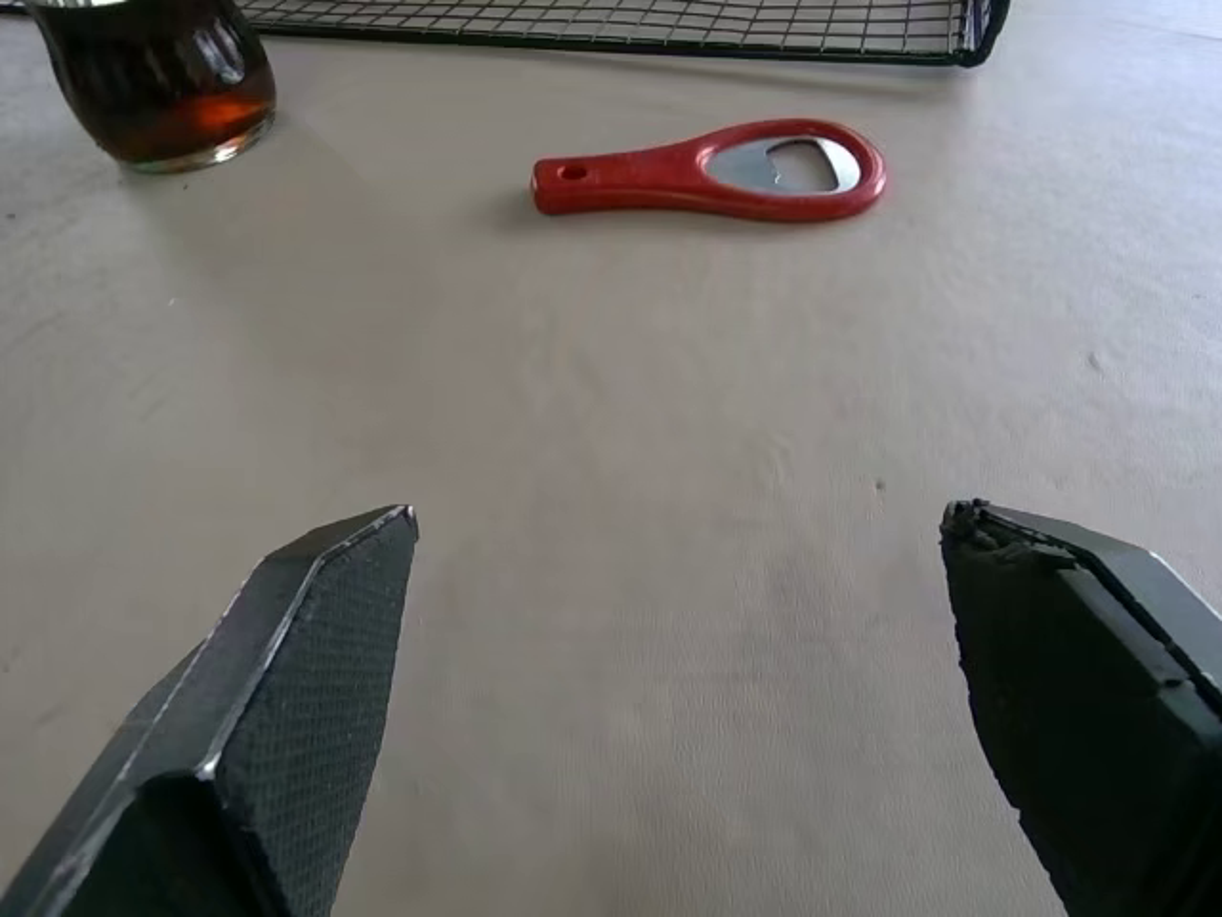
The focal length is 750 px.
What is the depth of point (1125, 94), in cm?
22.1
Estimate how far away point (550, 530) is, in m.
0.14
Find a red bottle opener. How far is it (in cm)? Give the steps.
Location: (715, 172)
Edge pixels: (533, 170), (884, 170)
Span in the image = 884 − 533 = 351 px
Real span ≈ 9.3 cm
Depth = focal length × real span ÷ span in the image = 750 × 9.3 ÷ 351 = 19.9 cm
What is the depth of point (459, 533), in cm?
14.0
